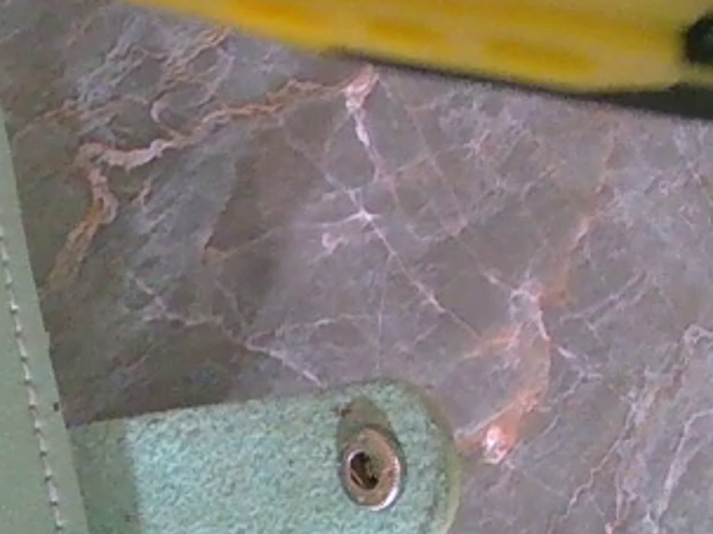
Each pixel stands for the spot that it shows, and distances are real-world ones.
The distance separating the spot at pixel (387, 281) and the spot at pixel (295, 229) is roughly 1.9 cm.
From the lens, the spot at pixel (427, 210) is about 16.5 cm away.
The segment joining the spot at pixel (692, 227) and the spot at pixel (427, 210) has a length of 7.2 cm.
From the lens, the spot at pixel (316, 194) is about 15.3 cm away.
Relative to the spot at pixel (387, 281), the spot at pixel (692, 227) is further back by 4.5 cm.
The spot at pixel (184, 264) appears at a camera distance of 13.9 cm.
